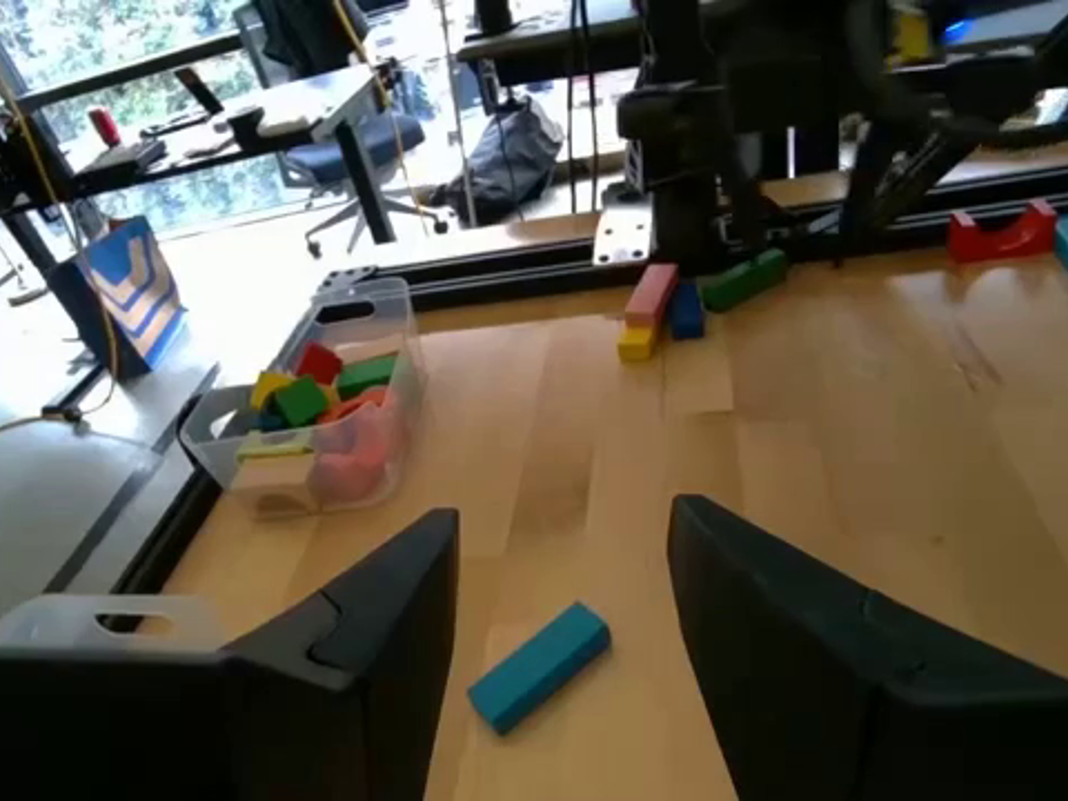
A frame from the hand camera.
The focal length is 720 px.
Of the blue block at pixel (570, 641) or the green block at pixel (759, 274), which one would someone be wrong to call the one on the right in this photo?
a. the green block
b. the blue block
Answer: b
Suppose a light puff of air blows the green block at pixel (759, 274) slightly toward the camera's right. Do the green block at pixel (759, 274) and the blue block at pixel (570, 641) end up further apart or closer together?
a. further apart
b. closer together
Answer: a
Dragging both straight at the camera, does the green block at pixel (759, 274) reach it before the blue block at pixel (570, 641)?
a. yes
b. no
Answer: b
